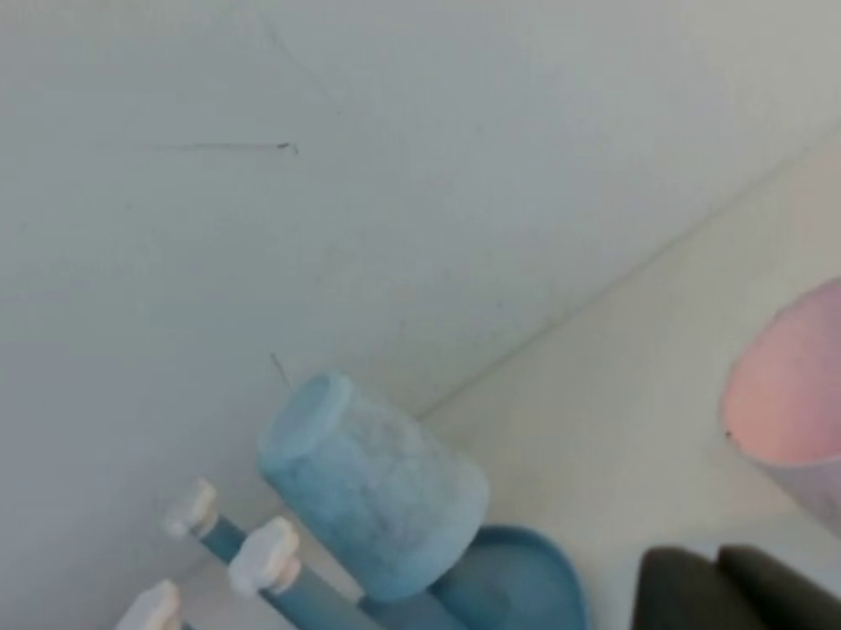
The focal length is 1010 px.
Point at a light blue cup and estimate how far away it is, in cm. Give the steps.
Location: (393, 502)
Edges: (274, 421), (459, 559)
Span in the image = √((459 - 274)² + (559 - 421)²) = 231 px
True span ≈ 9.9 cm
Depth = focal length · true span / span in the image = 1010 · 9.9 / 231 = 43.3 cm
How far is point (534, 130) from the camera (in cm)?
58.3
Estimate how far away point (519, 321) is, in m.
0.650
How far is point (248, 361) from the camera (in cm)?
68.1
